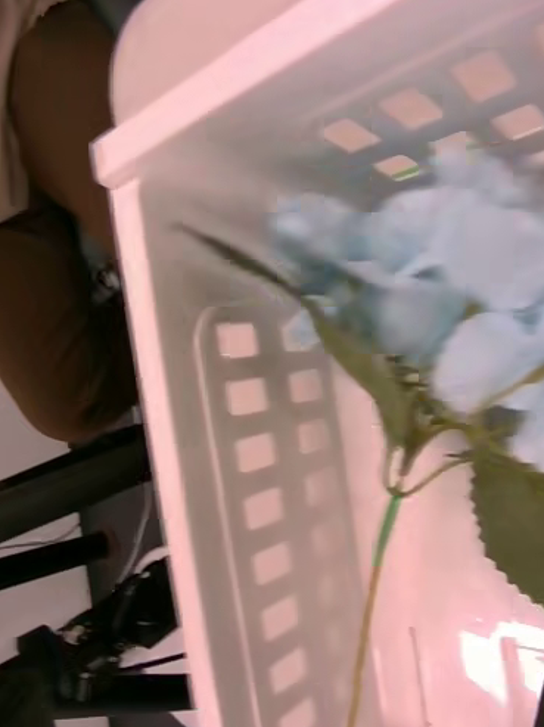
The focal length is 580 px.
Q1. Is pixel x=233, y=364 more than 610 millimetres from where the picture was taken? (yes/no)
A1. no

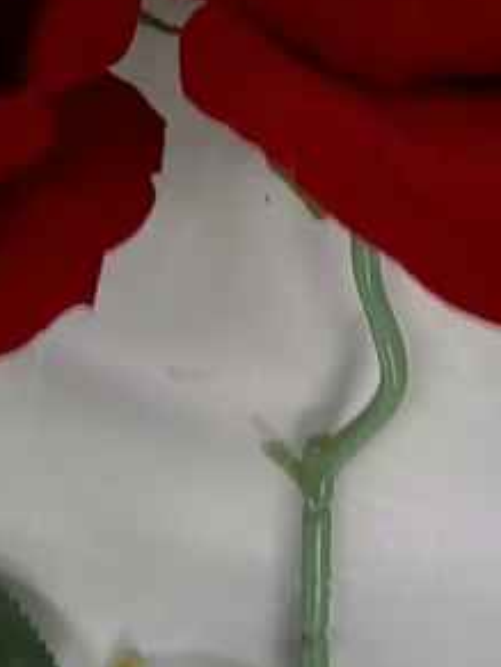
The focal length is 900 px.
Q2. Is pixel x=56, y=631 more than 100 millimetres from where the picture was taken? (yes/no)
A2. yes

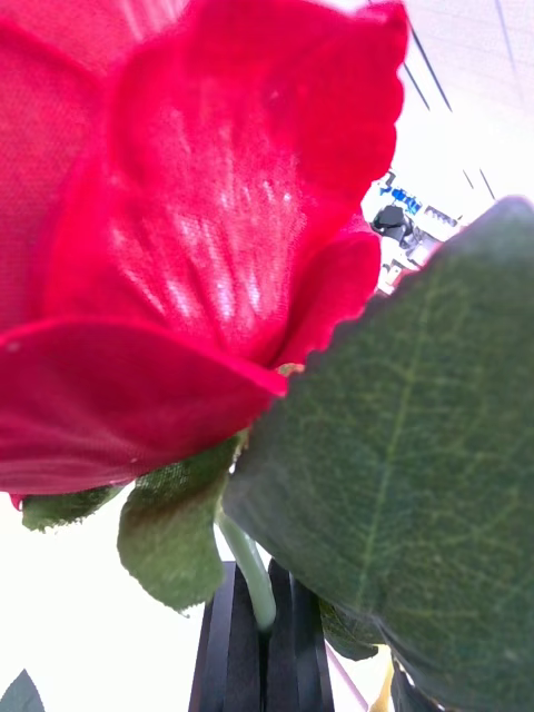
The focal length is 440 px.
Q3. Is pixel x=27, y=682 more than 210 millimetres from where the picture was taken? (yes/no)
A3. yes

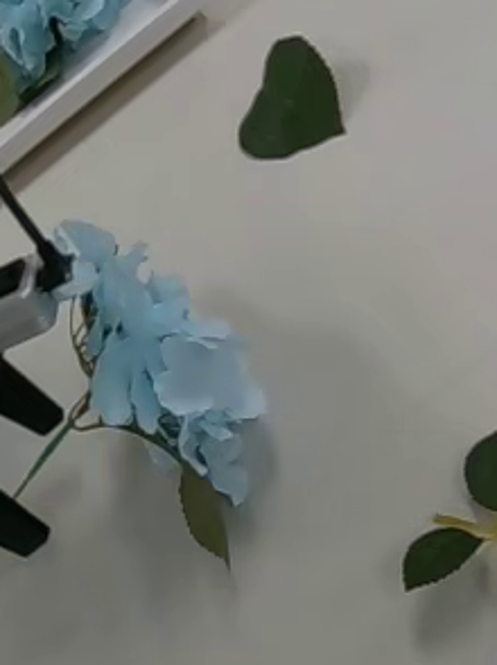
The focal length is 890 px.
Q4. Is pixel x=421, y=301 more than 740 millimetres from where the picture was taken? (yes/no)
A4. no

